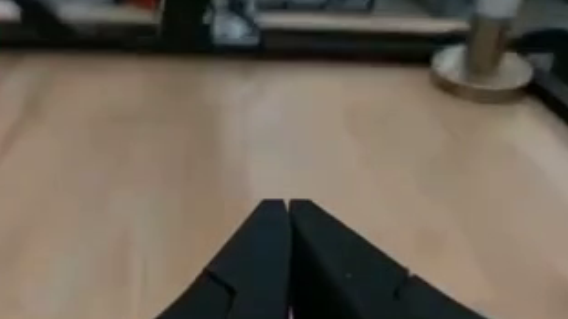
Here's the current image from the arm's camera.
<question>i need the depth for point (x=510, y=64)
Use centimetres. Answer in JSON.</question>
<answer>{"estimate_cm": 62.9}</answer>
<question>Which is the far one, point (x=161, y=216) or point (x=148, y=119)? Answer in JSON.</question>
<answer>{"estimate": "point (x=148, y=119)"}</answer>
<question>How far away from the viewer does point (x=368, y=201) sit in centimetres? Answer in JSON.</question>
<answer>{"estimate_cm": 43.3}</answer>
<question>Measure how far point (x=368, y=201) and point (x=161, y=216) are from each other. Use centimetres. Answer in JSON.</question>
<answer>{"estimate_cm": 14.7}</answer>
